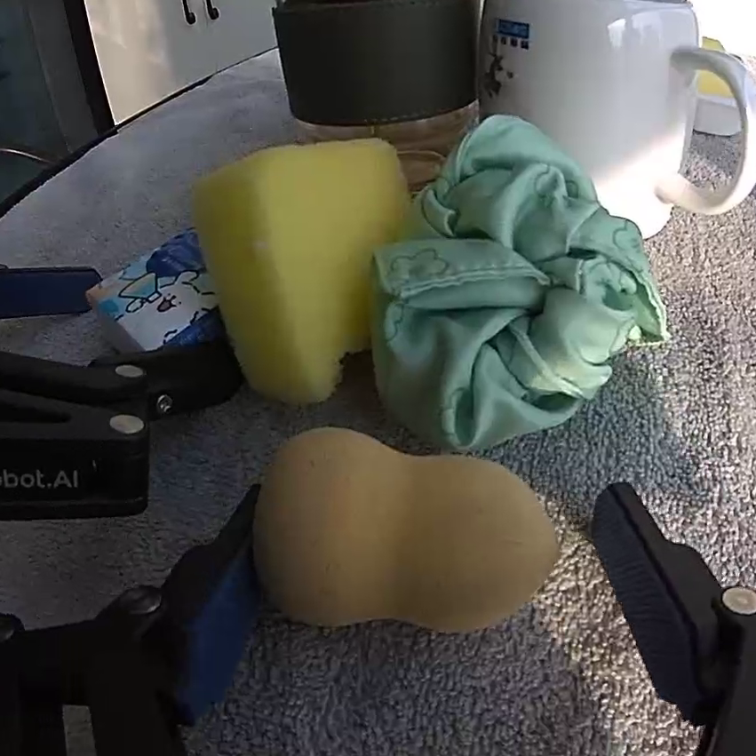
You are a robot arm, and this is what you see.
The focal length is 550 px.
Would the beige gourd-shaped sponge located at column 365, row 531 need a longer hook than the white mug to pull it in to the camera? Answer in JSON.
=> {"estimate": "no"}
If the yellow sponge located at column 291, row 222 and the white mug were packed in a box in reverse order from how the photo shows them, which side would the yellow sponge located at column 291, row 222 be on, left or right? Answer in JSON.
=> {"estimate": "right"}
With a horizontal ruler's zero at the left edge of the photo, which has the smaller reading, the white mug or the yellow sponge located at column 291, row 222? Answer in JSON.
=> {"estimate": "the yellow sponge"}
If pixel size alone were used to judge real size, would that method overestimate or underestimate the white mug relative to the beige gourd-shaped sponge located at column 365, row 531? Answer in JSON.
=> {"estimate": "underestimate"}
